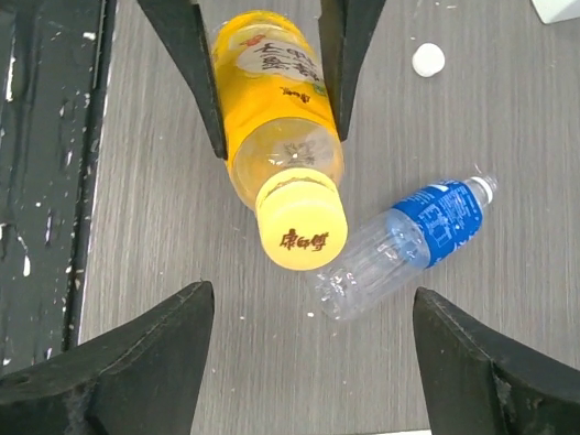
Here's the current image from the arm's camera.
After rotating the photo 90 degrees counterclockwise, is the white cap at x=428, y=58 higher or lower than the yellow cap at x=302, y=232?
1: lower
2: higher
2
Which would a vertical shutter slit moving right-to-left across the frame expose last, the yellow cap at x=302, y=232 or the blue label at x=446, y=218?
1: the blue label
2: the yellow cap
2
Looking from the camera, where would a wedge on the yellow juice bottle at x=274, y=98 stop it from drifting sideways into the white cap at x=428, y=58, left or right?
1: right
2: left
1
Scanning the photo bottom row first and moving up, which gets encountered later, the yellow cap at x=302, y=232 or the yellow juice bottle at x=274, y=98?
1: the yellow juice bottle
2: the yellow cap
1
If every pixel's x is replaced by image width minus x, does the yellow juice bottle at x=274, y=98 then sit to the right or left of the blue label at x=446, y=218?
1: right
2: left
1
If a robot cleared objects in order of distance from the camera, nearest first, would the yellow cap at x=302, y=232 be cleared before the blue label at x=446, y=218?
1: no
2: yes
2
